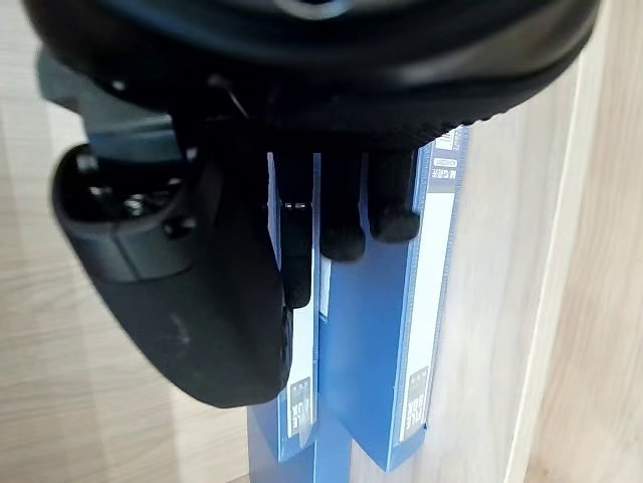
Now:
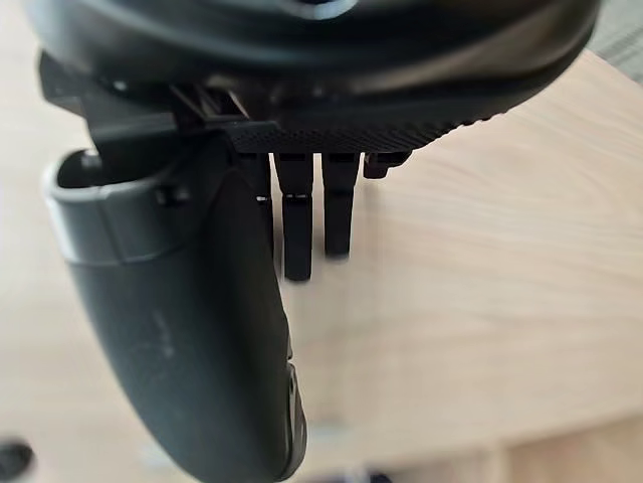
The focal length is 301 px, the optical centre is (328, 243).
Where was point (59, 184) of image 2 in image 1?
on the gripper
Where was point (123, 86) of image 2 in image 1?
on the gripper
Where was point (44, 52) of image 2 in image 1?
on the gripper
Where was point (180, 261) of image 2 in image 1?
on the gripper
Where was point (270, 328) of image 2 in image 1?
on the gripper
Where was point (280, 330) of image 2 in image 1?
on the gripper
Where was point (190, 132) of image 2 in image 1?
on the gripper
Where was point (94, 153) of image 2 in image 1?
on the gripper
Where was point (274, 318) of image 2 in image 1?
on the gripper
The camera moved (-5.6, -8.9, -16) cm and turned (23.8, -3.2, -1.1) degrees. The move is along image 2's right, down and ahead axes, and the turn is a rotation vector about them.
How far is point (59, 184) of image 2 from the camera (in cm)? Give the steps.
Match in image 1: it moves with the camera, so can't triangulate
Depth by eye ≈ 4.9 cm
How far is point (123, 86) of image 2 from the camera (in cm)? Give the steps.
Match in image 1: it moves with the camera, so can't triangulate
Depth by eye ≈ 4.7 cm
